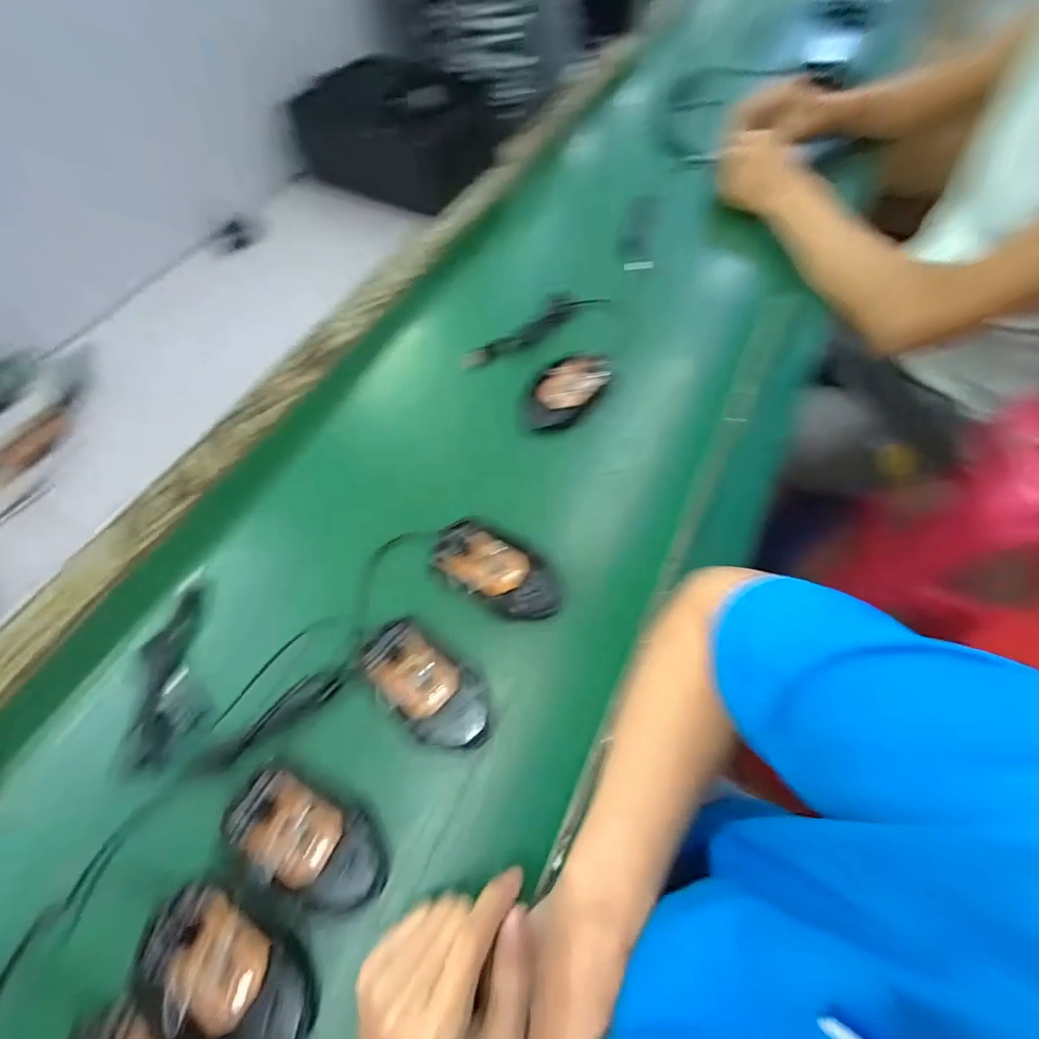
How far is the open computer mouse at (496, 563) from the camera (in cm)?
39.3
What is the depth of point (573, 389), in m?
0.468
